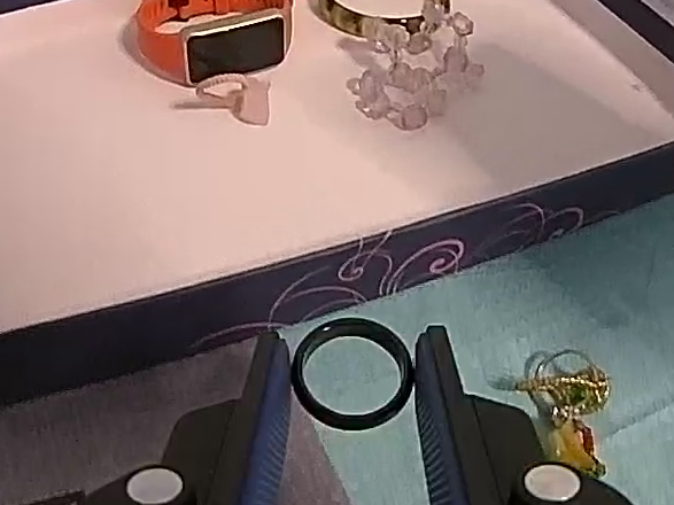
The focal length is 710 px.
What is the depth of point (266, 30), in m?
0.27
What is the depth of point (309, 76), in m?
0.28
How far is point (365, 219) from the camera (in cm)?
22.9
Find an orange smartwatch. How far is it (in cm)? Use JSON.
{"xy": [235, 20], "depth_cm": 26.7}
